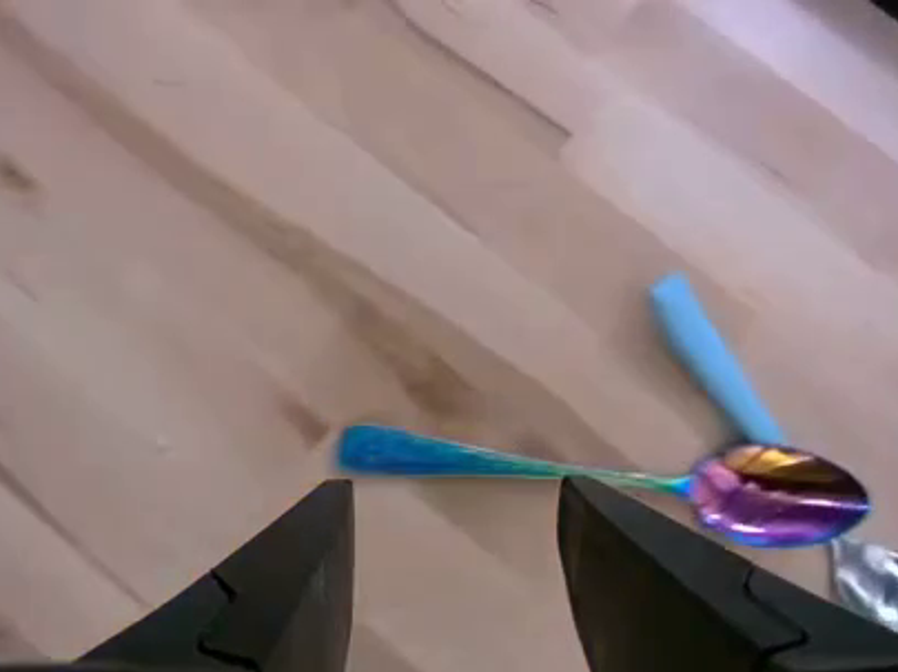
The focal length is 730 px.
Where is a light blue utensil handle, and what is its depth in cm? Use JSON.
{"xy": [695, 336], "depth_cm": 27.0}
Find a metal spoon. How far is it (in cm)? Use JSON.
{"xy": [768, 495], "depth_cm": 25.9}
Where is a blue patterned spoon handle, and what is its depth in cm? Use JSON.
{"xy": [378, 451], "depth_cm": 26.4}
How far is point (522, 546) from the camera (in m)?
0.269
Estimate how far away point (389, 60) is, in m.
0.292
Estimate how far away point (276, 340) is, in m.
0.272
